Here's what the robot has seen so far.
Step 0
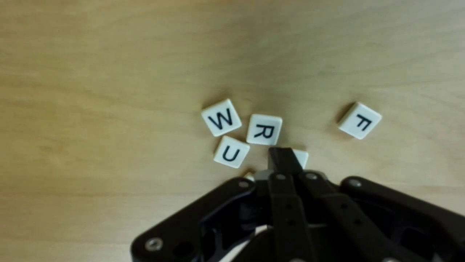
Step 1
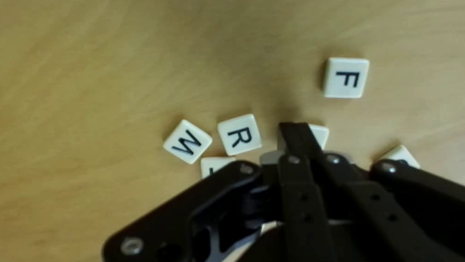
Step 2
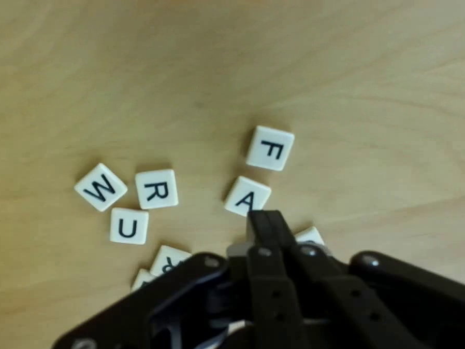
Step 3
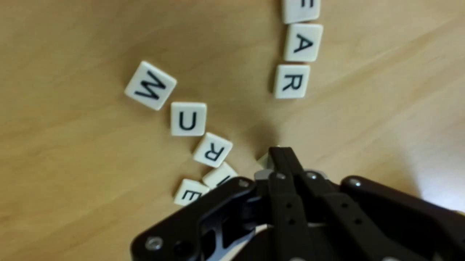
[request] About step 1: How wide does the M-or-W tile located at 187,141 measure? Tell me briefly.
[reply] It measures about 1.9 cm.
